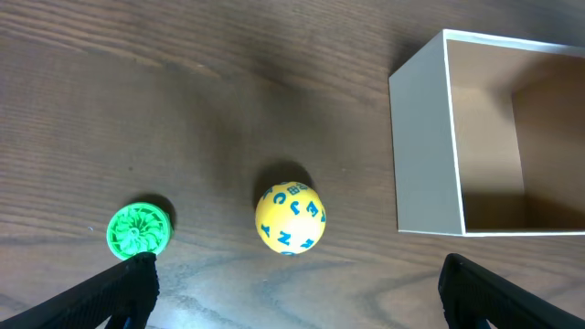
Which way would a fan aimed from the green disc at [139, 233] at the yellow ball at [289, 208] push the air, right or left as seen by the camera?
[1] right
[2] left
1
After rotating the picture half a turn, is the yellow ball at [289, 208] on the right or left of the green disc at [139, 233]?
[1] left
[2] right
1
